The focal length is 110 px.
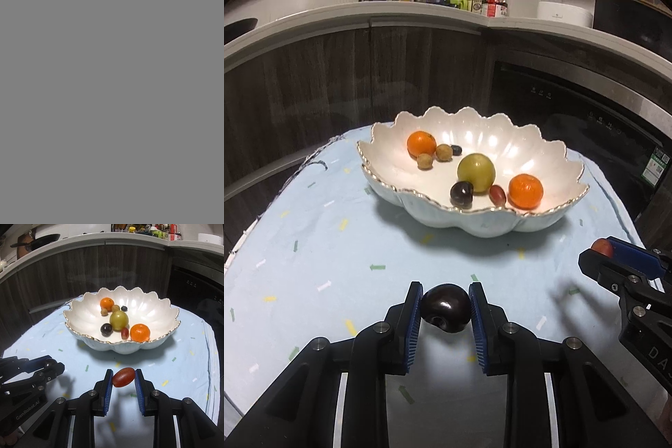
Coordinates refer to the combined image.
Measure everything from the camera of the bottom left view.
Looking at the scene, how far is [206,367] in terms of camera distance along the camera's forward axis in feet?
0.549

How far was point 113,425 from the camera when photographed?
0.391 ft

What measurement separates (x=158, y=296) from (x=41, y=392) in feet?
2.563

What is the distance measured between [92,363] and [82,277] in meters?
0.536

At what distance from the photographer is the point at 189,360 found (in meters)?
0.191

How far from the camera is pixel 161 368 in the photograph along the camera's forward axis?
7.41 inches

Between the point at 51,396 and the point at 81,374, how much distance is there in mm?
74

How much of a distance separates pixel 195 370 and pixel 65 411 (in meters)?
0.235

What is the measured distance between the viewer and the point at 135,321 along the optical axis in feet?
0.999

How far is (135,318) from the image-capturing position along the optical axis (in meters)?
0.315

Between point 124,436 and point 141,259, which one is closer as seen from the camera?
point 124,436

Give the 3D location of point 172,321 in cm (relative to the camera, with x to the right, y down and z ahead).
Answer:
(13.8, -3.5, 22.2)

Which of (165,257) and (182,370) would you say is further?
(165,257)

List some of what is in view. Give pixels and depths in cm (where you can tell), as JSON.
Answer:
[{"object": "red oval grape", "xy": [123, 377], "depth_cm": 11.0}, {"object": "counter shelf", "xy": [139, 237]}]

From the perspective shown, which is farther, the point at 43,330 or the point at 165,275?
the point at 165,275

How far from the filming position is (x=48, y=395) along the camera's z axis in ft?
0.506

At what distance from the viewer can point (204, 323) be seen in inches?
10.80

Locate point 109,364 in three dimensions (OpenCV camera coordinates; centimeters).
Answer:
(-0.5, 5.5, 20.6)
